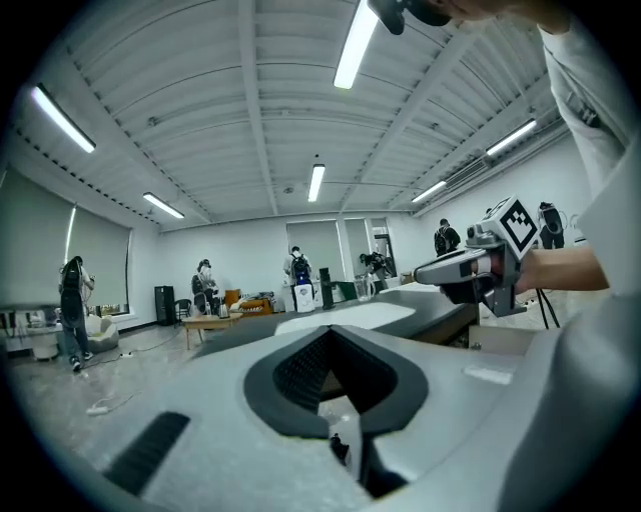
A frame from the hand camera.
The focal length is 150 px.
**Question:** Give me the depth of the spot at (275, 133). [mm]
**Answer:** 1796

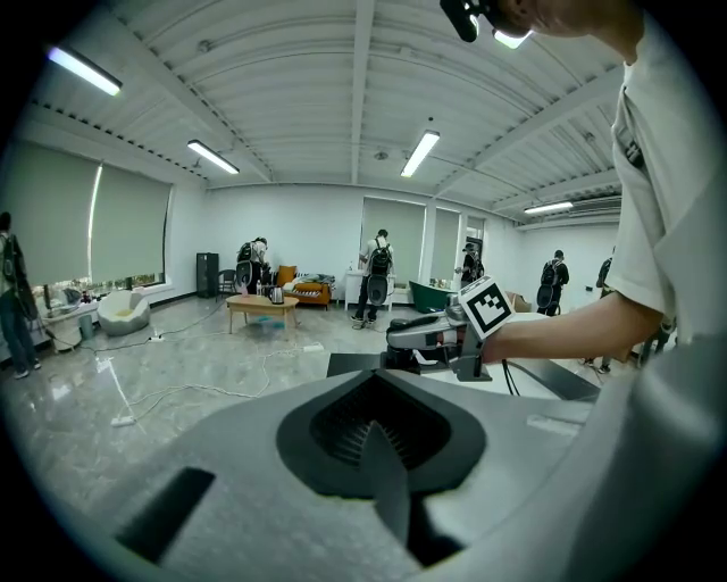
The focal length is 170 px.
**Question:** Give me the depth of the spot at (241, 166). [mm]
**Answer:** 2666

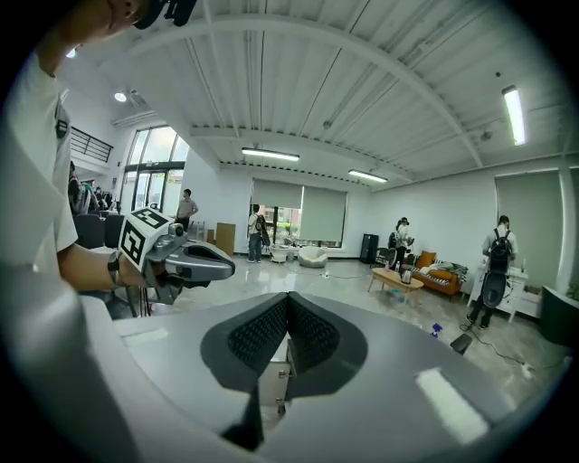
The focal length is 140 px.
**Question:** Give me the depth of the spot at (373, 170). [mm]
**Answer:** 3402

